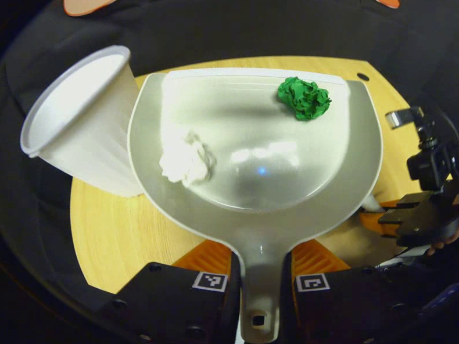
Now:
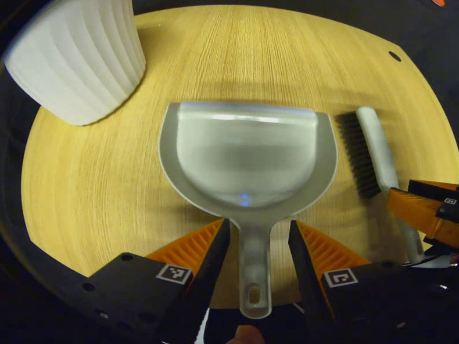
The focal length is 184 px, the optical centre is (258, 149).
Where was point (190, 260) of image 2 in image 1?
on the gripper
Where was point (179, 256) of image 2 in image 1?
on the gripper
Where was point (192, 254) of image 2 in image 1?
on the gripper
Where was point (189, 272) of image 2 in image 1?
on the gripper
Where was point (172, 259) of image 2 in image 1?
on the gripper
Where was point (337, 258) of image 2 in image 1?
on the gripper
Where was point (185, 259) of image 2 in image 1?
on the gripper
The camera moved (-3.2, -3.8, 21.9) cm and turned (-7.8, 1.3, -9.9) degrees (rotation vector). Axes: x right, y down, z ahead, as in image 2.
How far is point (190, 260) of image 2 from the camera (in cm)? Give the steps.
Match in image 1: it moves with the camera, so can't triangulate
Depth by eye ~ 8.9 cm
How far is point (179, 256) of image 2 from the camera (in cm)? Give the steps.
Match in image 1: it moves with the camera, so can't triangulate
Depth by eye ~ 9.0 cm
